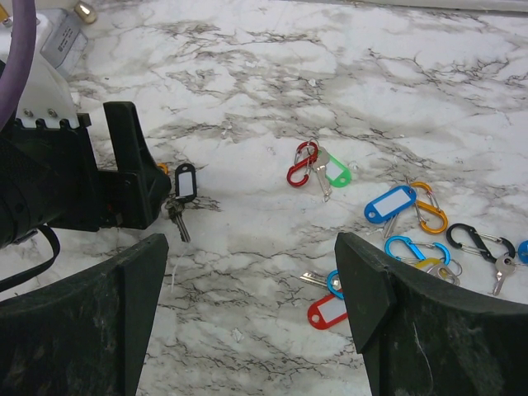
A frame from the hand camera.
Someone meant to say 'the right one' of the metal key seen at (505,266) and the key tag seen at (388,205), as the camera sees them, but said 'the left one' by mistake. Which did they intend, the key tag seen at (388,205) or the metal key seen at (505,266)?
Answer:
the metal key
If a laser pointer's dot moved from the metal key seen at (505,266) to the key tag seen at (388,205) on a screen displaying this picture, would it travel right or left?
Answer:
left
